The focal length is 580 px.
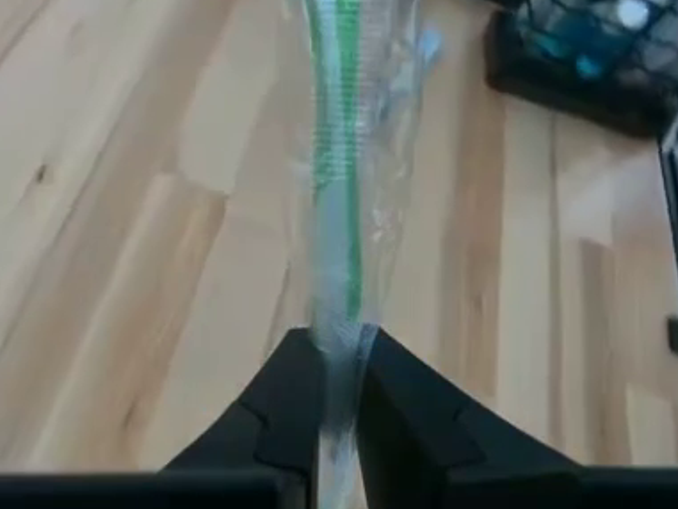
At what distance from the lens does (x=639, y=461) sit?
348 mm

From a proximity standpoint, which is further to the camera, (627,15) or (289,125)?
(627,15)

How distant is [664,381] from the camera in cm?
38.3

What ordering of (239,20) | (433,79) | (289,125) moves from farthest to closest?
(433,79) > (239,20) > (289,125)

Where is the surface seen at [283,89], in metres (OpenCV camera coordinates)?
(-0.039, -0.113, 0.394)

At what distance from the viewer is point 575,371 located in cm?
36.3

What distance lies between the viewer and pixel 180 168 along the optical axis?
33.6 centimetres

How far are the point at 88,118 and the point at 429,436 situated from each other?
1.068 ft

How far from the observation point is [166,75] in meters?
0.366

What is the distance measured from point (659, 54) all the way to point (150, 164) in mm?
378

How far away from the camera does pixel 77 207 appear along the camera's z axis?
0.991 feet

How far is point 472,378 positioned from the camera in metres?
0.336

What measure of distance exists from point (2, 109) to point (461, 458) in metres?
0.343

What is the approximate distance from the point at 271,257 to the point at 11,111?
0.568ft

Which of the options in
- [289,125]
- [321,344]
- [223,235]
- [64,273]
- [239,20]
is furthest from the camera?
[239,20]

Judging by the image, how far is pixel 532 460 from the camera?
0.203 feet

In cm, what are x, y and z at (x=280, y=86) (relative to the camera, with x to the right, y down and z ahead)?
(-4.1, -11.6, 39.4)

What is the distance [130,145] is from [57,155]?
0.137ft

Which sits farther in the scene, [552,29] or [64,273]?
[552,29]

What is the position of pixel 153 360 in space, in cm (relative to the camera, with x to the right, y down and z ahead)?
(-9.2, 5.2, 27.9)

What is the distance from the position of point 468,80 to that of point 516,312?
19.7 cm

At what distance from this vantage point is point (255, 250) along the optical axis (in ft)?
1.074

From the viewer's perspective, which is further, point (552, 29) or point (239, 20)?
point (552, 29)
